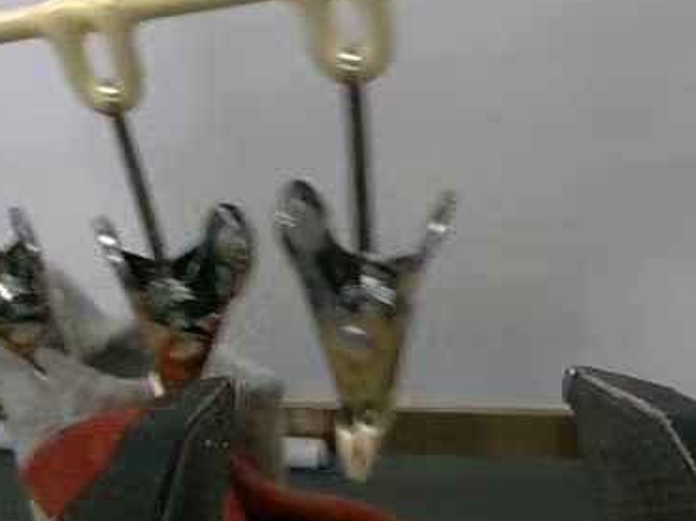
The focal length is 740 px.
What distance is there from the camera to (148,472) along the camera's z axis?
7.4 centimetres

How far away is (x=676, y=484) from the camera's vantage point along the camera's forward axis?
74 mm

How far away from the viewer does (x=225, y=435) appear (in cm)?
9.7

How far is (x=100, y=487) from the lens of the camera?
7.2 centimetres

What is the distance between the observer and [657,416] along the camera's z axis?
0.266 feet

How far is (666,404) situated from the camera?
83 millimetres

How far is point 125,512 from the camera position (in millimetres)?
69

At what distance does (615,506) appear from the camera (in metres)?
0.090
